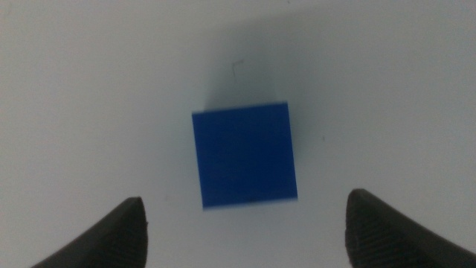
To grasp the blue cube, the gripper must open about 5 centimetres.
